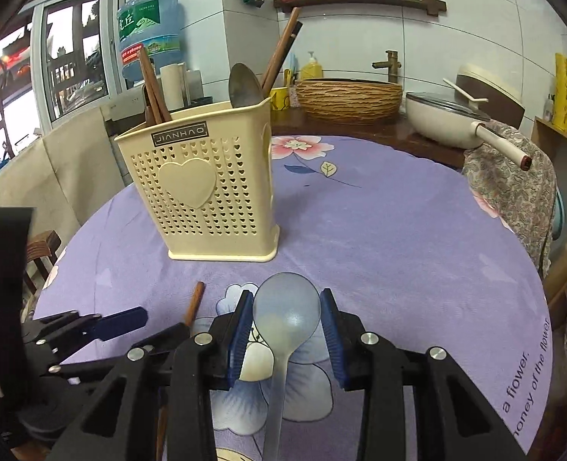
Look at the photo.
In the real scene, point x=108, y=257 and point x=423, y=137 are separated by 31.7 inches, point to point.
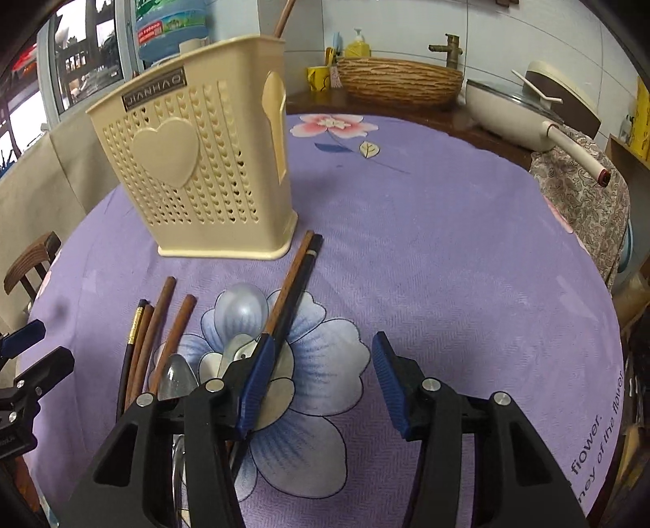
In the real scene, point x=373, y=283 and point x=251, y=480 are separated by 5.7 inches, point to point.
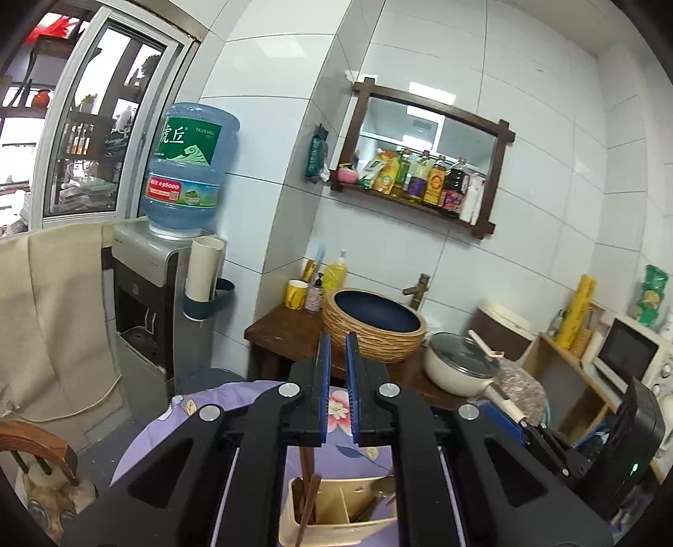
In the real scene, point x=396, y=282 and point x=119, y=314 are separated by 45.8 inches, point to point.
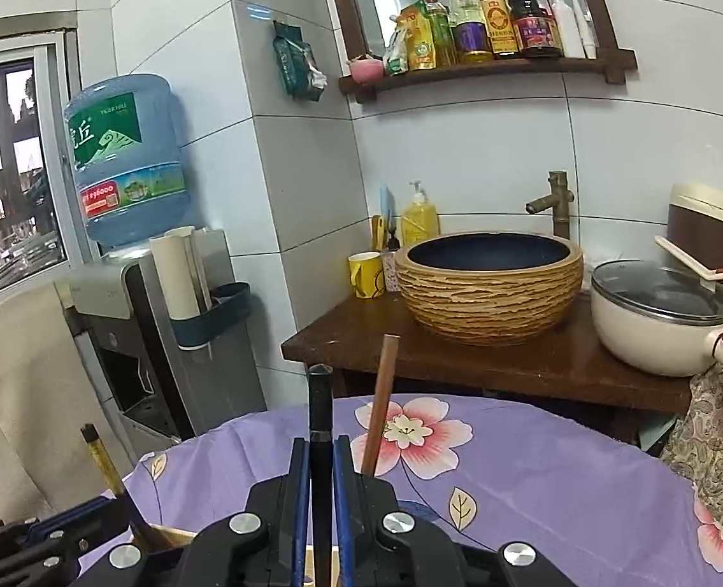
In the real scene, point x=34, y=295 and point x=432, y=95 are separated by 44.9 inches, point to point.
